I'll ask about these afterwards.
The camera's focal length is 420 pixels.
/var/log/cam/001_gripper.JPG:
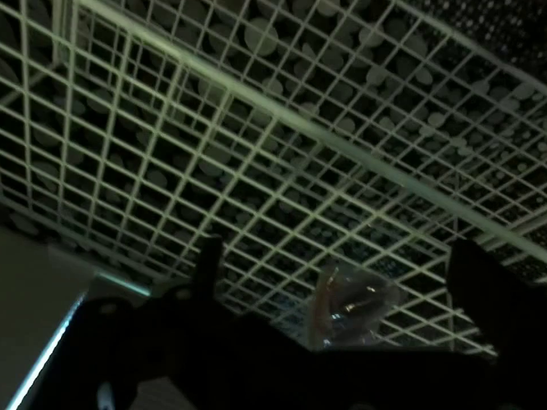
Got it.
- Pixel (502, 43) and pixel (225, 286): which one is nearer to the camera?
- Pixel (502, 43)
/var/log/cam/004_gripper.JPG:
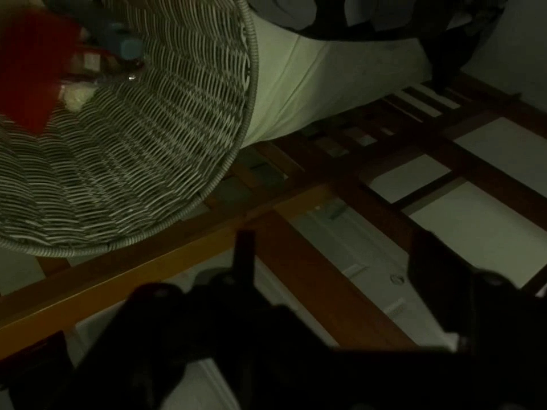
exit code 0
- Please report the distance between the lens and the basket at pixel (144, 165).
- Roughly 0.443 m
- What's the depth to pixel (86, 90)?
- Roughly 0.469 m
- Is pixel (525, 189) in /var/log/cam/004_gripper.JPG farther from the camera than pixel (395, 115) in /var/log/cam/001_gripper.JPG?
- Yes
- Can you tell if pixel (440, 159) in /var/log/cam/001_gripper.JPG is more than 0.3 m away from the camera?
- No
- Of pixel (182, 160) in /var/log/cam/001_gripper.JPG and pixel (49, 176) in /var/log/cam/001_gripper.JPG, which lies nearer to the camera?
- Pixel (182, 160) in /var/log/cam/001_gripper.JPG
